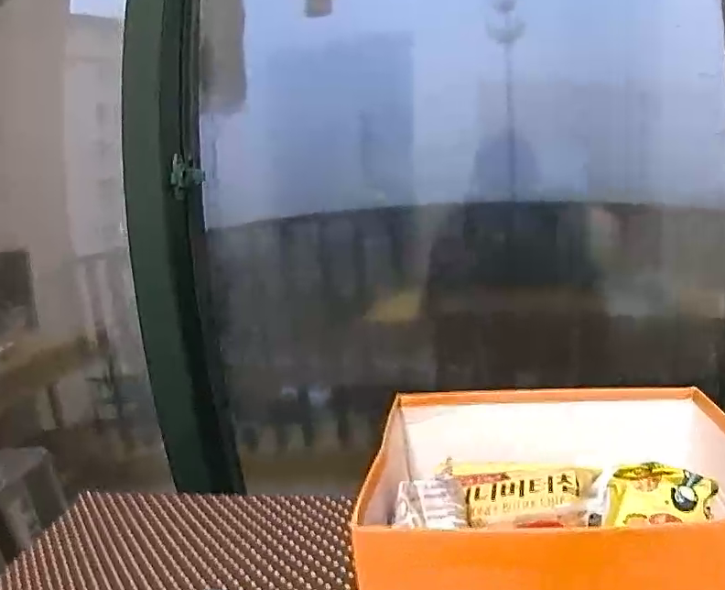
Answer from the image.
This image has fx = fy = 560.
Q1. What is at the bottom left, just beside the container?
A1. It is a brown surface covered with rows of small raised bumps.

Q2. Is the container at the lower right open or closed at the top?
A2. Open at the top

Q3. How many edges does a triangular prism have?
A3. A triangular prism has nine edges.

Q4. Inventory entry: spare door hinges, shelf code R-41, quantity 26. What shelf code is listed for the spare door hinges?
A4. The shelf code is R-41.

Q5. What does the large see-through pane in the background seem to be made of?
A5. It seems to be made of glass.

Q6. What is the depth value of the point at x=117, y=554 (centimeters)?
A6. 51.8

